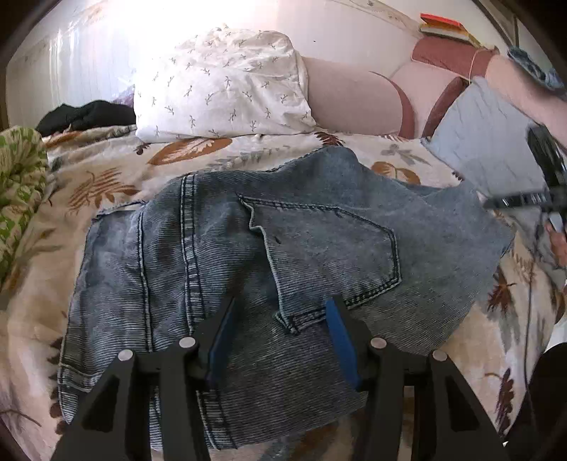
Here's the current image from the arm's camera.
Point to the white twig-print pillow, then give the depth in mm. Answer skip if you can't see it.
=> (223, 82), 310 millimetres
Of the surface at (379, 186) and the surface at (445, 171), which is a longer way from the camera?
=> The surface at (445, 171).
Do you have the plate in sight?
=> No.
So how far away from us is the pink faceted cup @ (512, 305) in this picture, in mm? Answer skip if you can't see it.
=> skip
